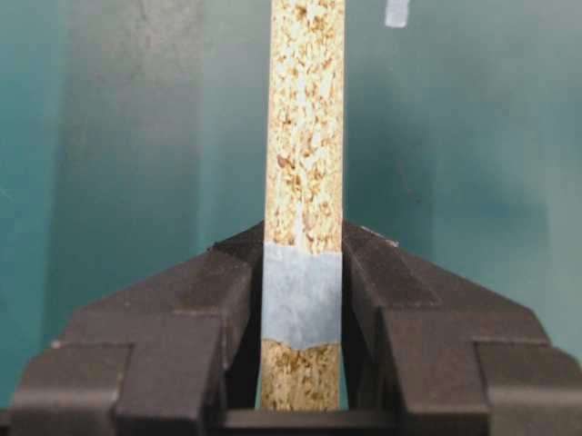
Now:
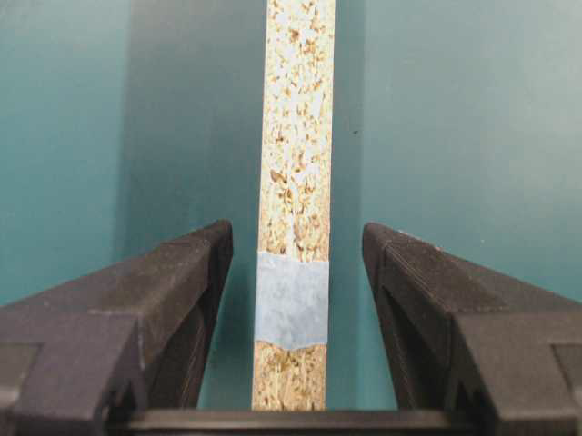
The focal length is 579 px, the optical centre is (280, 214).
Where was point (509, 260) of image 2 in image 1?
[552, 292]
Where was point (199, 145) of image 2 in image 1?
hidden
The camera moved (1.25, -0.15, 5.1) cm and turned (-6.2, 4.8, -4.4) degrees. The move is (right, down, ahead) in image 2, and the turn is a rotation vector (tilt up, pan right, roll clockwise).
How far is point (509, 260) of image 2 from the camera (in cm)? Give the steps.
Same point in image 1: (552, 292)
Lens distortion: small
Without the rotation = (552, 292) rotated by (6.2, -4.8, 4.4) degrees = (488, 245)
Shift in x = 488 - 509 = -21 px
Pixels from centre = 488 - 280 = 208 px
Depth = (focal length * move right - pixels from centre * move ahead) / shift = (579 * 1.25 - 208 * 5.1) / (-21) = (723.75 - 1060.8) / (-21) = -337.05 / (-21) = 16.1 cm
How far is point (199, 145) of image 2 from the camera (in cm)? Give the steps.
Same point in image 1: hidden, so can't triangulate
Depth: about 17.4 cm
